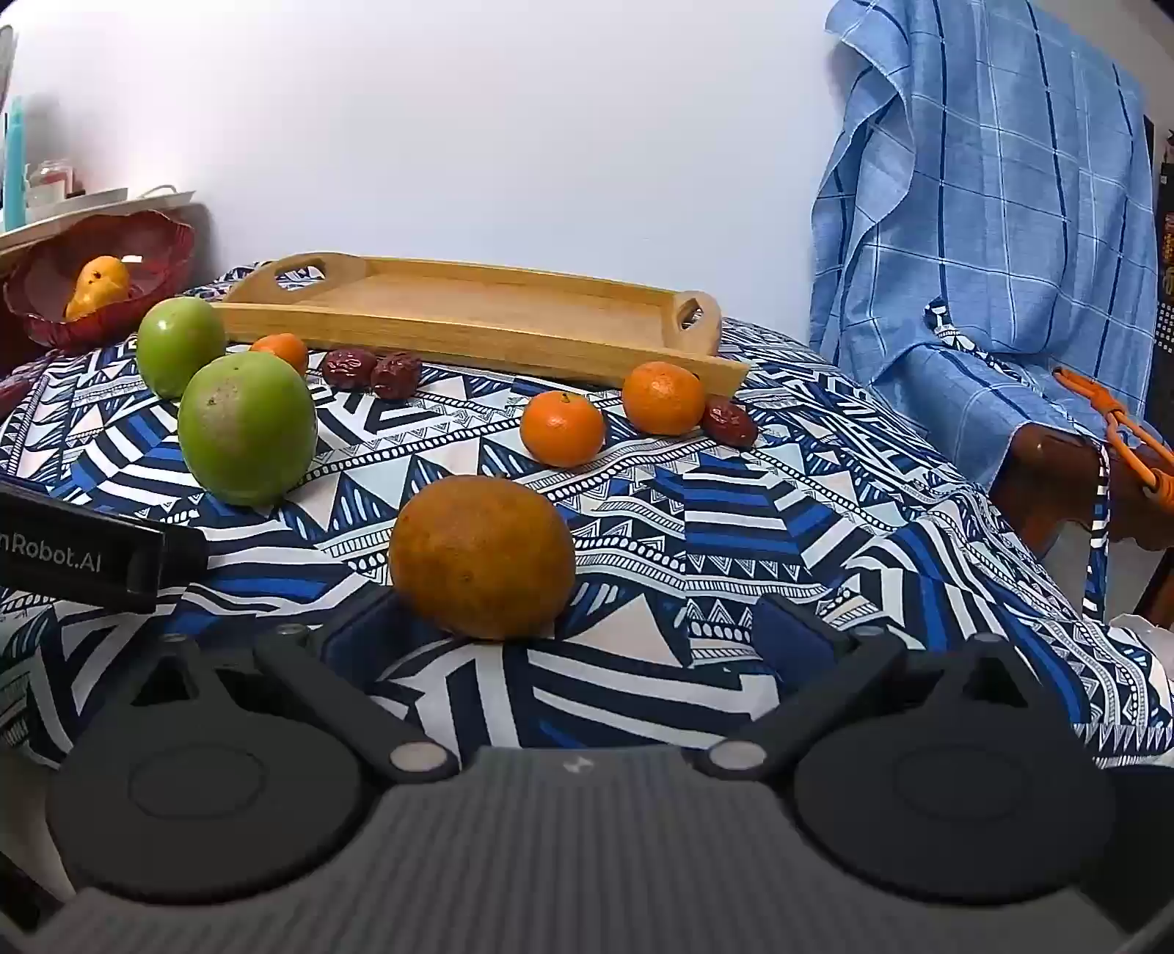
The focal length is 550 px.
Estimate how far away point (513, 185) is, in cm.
65.5
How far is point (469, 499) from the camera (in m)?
0.135
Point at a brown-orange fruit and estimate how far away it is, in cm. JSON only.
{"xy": [482, 555], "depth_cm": 12.7}
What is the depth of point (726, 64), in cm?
56.8
